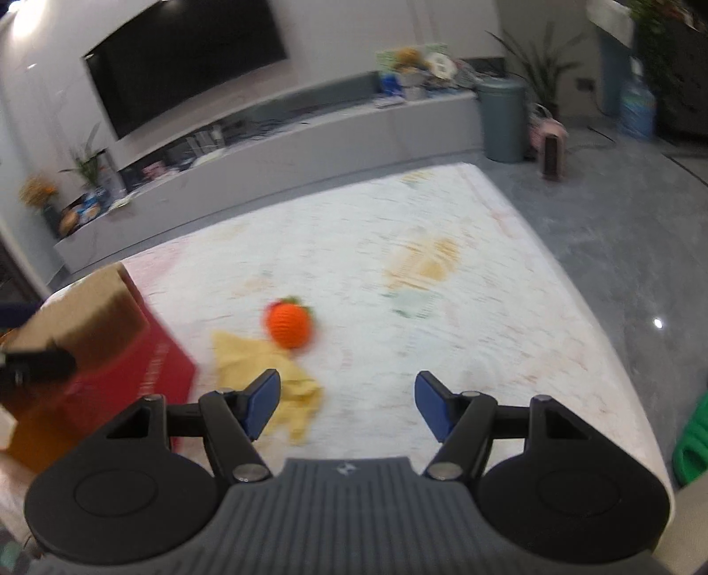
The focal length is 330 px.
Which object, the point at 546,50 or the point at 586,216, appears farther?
the point at 546,50

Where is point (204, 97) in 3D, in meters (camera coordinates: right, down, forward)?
(-0.832, -1.156, 1.504)

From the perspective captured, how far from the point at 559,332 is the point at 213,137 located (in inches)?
77.03

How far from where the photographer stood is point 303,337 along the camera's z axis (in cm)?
29.7

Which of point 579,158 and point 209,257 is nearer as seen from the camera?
point 209,257

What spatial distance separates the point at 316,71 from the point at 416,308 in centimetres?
169.7

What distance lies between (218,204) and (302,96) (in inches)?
30.35

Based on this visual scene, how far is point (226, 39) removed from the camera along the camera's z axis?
1212 millimetres

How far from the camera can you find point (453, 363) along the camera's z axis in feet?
0.815

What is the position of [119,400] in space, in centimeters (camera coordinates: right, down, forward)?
(-17.6, 7.6, 20.0)

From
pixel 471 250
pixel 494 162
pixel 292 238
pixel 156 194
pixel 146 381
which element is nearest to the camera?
pixel 146 381

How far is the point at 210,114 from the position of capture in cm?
158.2

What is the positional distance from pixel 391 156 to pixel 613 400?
62.87 inches

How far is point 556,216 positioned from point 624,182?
0.545 metres

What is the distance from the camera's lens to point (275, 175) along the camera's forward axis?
1630 mm

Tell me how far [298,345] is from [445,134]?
154.2 centimetres

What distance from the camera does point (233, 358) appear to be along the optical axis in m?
0.311

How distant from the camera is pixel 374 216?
0.439 m

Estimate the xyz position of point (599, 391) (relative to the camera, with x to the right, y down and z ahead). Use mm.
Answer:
(183, 67, 188)

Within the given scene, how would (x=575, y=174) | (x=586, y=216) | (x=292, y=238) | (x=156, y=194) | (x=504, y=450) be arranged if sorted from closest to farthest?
(x=504, y=450)
(x=292, y=238)
(x=586, y=216)
(x=575, y=174)
(x=156, y=194)

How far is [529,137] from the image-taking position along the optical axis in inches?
49.85

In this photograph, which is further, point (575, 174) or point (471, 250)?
point (575, 174)

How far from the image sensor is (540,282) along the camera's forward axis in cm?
28.1
